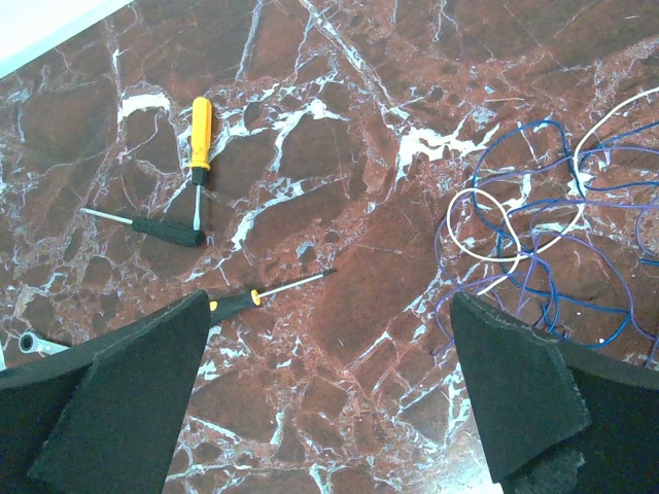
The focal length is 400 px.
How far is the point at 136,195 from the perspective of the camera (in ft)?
1.337

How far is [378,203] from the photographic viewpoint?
1.150 feet

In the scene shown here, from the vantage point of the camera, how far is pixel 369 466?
327 mm

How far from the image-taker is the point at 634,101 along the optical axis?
0.314m

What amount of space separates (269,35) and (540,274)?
33.2 centimetres

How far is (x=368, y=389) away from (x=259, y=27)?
358mm

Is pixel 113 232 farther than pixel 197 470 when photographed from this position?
Yes

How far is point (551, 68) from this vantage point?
1.087 ft

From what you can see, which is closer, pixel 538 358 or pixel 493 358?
pixel 538 358

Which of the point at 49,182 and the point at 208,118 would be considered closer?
the point at 208,118

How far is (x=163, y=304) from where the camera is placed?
386 millimetres

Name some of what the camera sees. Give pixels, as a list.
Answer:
- wires (556, 215)

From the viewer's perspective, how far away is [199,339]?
13.9cm

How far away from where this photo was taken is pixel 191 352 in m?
0.132

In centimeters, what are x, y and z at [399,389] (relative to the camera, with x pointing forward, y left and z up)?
(32.8, -5.6, -11.5)

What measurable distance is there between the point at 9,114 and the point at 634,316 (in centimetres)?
65.0

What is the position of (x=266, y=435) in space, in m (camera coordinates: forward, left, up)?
(0.349, 0.056, -0.163)

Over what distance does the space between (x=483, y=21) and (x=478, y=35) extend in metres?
0.014
